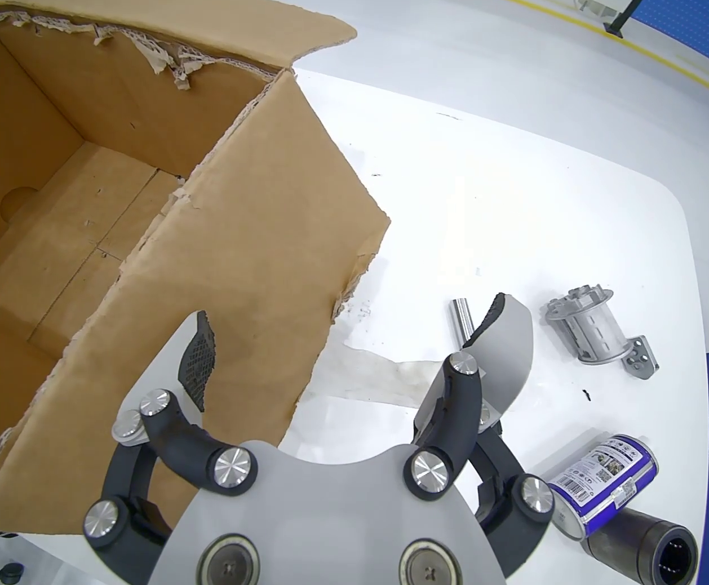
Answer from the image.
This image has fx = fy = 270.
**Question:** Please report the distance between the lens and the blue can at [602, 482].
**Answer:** 0.207 m

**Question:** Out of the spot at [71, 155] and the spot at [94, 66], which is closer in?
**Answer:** the spot at [94, 66]

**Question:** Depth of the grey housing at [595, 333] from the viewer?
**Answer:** 0.247 m

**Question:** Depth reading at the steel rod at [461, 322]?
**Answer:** 0.277 m

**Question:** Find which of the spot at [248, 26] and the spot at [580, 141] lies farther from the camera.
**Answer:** the spot at [580, 141]

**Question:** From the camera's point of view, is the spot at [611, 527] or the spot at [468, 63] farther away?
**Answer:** the spot at [468, 63]

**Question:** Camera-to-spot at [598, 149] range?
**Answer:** 1.353 m

